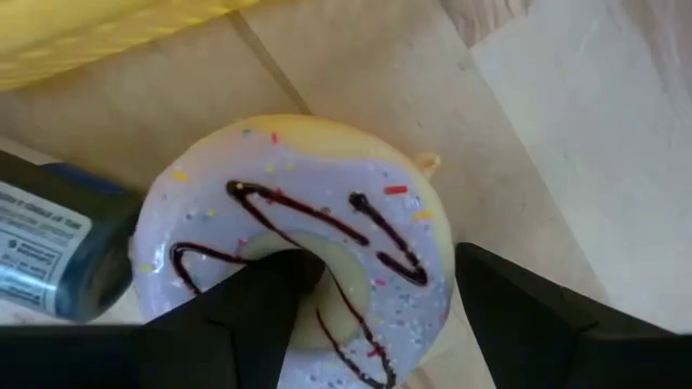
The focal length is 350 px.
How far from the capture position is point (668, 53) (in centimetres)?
9.3

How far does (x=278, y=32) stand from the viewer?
3.60 inches

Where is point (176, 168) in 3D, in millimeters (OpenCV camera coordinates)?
(-39, -6, 80)

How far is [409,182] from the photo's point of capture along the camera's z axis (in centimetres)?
8.0

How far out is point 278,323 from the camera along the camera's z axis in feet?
0.268

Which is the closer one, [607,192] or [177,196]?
[177,196]

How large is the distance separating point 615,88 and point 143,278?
134 mm

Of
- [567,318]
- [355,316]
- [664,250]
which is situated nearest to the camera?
[567,318]

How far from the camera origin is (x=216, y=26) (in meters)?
0.091

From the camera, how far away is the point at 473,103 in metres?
0.097

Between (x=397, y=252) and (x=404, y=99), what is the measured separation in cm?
4.3

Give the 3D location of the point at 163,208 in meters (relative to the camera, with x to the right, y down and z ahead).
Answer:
(-0.042, 0.003, 0.080)

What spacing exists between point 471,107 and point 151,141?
9.1 centimetres

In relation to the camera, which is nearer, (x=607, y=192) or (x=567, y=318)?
(x=567, y=318)

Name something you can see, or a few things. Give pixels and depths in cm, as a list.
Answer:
- lilac-iced donut (297, 243): 8.2 cm
- bottle (49, 254): 7.1 cm

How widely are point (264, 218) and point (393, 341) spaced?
45mm

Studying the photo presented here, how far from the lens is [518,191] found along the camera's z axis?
105 millimetres

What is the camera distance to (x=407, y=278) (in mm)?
84
